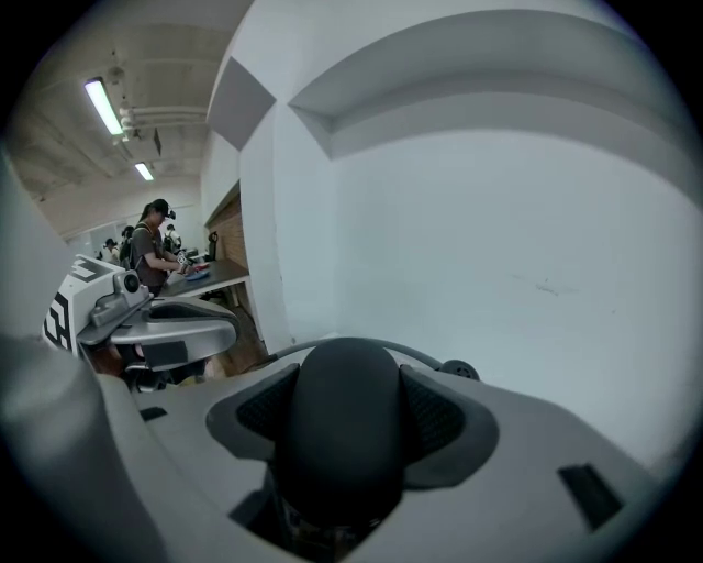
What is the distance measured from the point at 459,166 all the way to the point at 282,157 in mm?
416

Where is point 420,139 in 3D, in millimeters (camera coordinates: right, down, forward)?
(151, -314, 276)

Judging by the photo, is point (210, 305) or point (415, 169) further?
point (415, 169)

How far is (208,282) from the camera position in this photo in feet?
3.665

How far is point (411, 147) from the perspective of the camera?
0.970 ft

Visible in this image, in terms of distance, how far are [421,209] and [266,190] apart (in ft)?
1.346

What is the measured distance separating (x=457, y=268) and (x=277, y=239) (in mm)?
441

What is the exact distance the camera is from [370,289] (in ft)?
1.605

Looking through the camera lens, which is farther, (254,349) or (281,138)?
(254,349)

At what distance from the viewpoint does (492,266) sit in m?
0.261

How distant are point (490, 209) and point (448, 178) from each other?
0.102 metres

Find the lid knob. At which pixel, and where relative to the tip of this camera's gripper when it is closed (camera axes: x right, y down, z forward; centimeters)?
(335, 418), offset (-0.1, 1.8, -3.3)

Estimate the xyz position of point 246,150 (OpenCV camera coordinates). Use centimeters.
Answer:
(-39.1, -50.5, 46.2)

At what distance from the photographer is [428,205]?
0.316 meters

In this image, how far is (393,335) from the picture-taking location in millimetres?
469

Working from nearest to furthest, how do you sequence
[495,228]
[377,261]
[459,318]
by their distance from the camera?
[495,228] < [459,318] < [377,261]

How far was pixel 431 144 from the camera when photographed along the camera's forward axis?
0.267 meters

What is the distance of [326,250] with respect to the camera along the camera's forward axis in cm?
54.1
